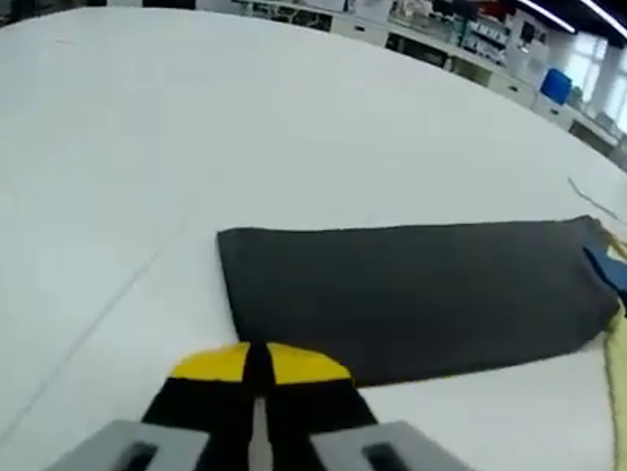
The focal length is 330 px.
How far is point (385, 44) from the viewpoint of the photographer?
6.439 feet

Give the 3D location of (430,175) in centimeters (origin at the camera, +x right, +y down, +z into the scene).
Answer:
(11.1, -5.3, 29.5)

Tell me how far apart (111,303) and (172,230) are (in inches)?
2.22

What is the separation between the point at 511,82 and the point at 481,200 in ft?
7.570

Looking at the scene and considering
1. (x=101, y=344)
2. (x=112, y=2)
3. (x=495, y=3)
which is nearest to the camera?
(x=101, y=344)

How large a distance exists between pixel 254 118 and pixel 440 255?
207 millimetres

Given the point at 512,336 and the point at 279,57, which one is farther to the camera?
the point at 279,57

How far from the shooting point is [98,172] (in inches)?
7.47

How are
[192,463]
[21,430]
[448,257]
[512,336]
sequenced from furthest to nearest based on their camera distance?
[448,257] → [512,336] → [21,430] → [192,463]

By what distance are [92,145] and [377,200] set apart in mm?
224

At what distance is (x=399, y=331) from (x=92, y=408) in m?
0.141

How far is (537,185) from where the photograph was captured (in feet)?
1.209

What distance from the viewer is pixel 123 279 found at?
0.139 m

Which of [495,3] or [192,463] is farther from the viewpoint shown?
[495,3]

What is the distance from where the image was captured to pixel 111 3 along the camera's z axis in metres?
1.830

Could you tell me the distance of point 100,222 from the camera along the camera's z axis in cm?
15.9

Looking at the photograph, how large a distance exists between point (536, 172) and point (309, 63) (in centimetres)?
41.0

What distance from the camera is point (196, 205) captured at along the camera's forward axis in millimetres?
190

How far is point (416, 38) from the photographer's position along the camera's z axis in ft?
6.645

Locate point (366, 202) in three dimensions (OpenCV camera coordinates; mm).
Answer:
(38, -23, 236)

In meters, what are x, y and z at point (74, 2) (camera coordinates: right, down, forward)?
(-2.927, -2.983, 2.621)

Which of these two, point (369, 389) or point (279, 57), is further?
point (279, 57)

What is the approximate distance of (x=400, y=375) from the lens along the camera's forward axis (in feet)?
0.462
